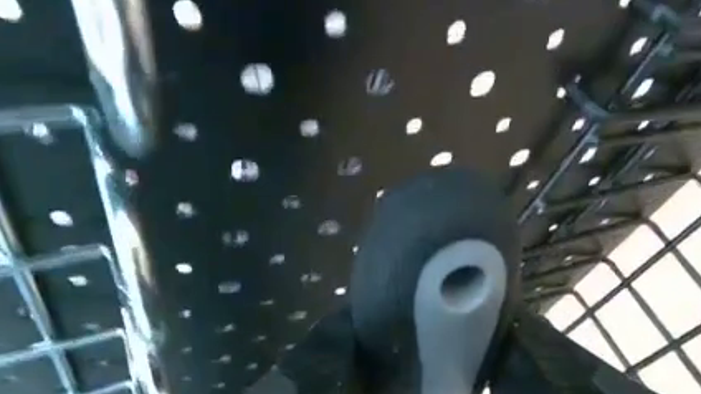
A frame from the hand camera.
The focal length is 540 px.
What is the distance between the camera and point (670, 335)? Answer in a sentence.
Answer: The camera sees point (670, 335) at a depth of 0.215 m.
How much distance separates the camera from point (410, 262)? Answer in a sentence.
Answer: The range from the camera to point (410, 262) is 0.074 m.
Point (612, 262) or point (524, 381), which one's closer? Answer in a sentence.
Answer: The nearer to the camera, of point (524, 381) and point (612, 262), is point (524, 381).
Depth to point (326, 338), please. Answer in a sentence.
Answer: The camera sees point (326, 338) at a depth of 0.083 m.
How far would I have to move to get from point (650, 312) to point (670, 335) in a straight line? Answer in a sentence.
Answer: In the real scene, point (650, 312) and point (670, 335) are separated by 0.012 m, point to point.
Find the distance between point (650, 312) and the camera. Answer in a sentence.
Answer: The image puts point (650, 312) at a depth of 0.221 m.
